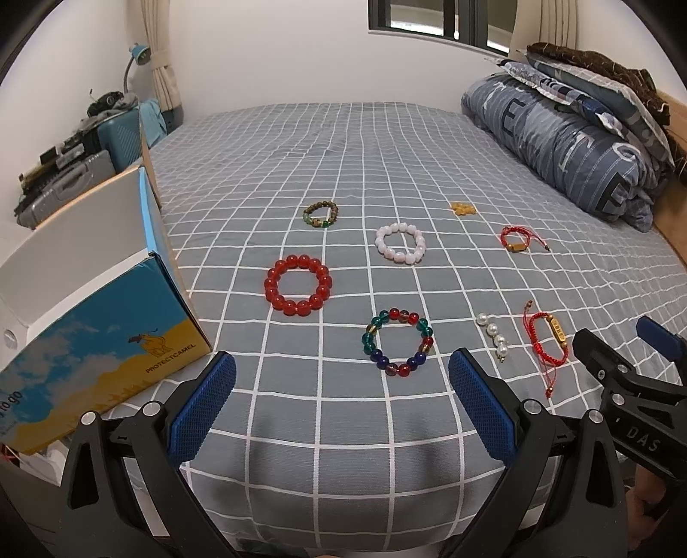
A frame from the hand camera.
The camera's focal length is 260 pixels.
Comparing the point at (186, 260) and the point at (300, 200), the smaller distance from the camera belongs to the point at (186, 260).
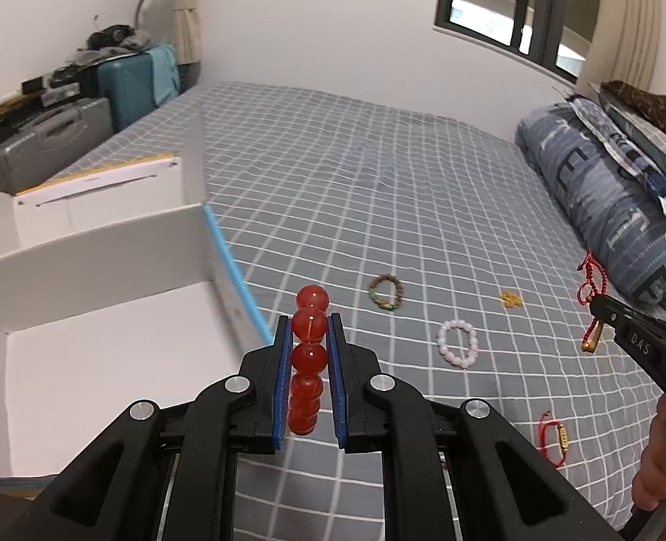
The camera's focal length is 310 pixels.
Comparing the point at (519, 408) and the point at (354, 251), the smaller distance from the camera belongs to the point at (519, 408).
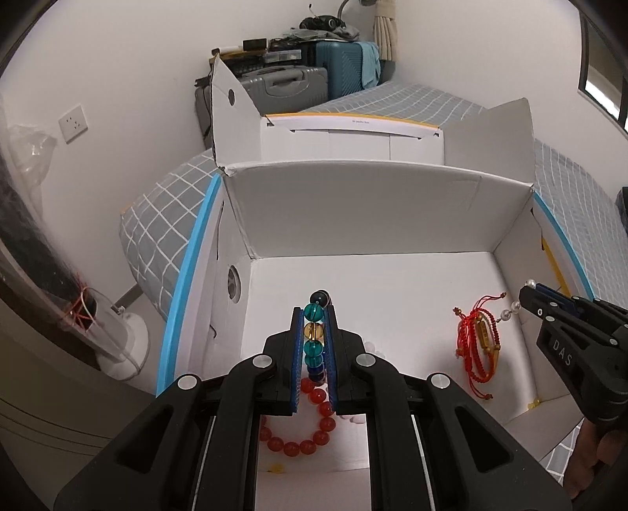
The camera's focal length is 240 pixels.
Comparing the point at (230, 232) and the point at (419, 116), the smaller distance from the camera belongs to the point at (230, 232).
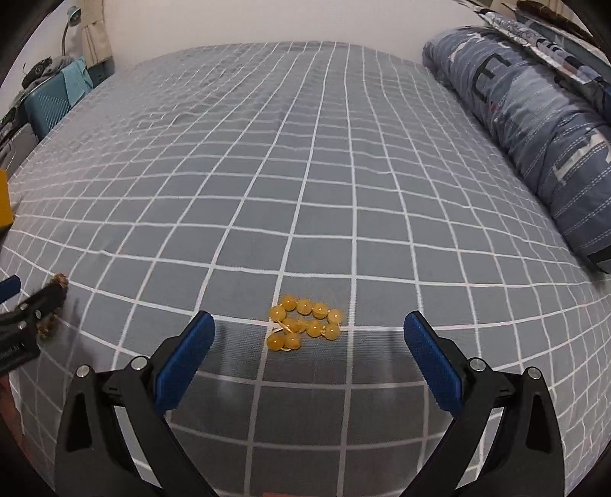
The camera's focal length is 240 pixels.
Comparing the point at (324, 152) and the point at (330, 260), the smaller distance from the camera belongs to the point at (330, 260).
